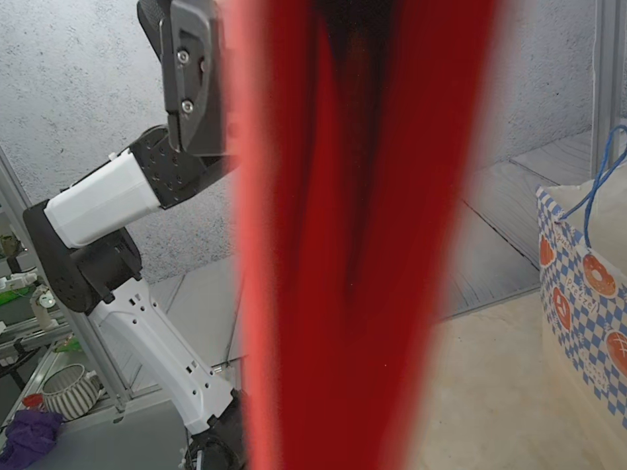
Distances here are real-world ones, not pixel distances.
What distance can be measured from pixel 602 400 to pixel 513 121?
47.2 centimetres

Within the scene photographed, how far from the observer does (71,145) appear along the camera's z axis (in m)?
0.678

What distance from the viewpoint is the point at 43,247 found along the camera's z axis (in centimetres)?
47.6

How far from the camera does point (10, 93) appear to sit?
64.1 centimetres

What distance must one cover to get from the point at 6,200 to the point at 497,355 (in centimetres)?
79.7

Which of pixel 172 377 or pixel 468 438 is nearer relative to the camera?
pixel 172 377

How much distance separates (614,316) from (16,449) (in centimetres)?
91.9

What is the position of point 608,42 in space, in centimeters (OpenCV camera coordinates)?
(47.7, -28.8, 76.7)

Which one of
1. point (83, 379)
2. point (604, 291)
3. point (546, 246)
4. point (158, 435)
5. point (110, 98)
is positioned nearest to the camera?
point (604, 291)

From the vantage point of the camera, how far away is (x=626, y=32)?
2.491 ft

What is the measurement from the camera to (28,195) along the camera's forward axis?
695 mm

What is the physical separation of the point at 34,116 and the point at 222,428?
1.662 feet

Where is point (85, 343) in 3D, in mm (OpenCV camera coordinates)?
(-418, 187, 784)

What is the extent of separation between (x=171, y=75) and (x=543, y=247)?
492mm

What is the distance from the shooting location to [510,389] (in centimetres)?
63.6

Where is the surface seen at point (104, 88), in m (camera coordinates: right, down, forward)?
(-0.310, -0.198, 0.659)

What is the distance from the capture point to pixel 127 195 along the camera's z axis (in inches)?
16.60

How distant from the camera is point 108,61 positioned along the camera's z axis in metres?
0.648

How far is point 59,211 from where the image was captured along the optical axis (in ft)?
1.515

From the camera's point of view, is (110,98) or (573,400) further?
(110,98)

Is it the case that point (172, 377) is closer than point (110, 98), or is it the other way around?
point (172, 377)

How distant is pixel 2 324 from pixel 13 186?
0.765 m

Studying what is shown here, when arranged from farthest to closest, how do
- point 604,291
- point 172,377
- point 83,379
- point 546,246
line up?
point 83,379
point 546,246
point 172,377
point 604,291
